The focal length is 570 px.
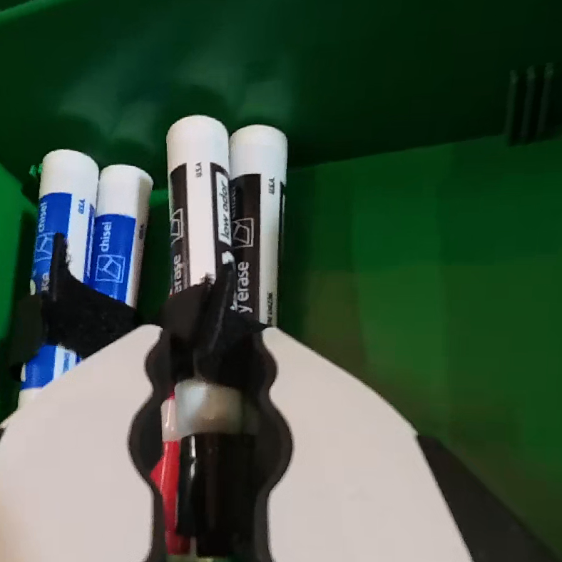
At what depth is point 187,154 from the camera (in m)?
0.17

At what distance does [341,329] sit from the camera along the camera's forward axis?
0.570 feet

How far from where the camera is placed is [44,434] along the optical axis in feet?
0.29

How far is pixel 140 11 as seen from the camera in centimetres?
15.3

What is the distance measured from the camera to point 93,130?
0.626 ft

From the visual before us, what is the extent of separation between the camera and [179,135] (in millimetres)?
170
